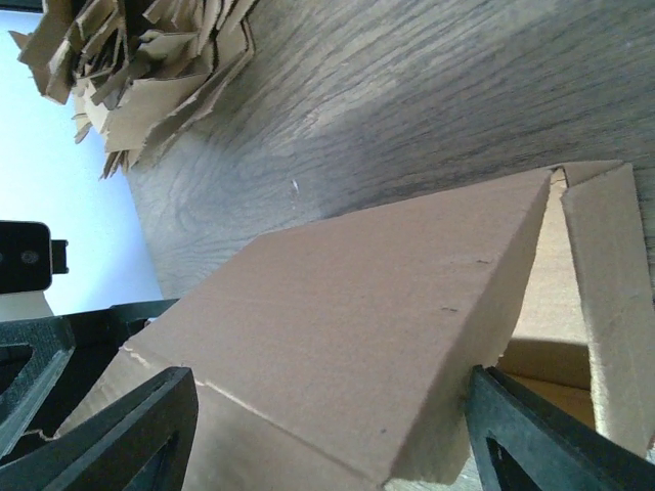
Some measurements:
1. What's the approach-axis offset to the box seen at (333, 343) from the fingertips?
1.2 centimetres
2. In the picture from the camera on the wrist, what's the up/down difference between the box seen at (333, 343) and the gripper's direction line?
0.4 centimetres up
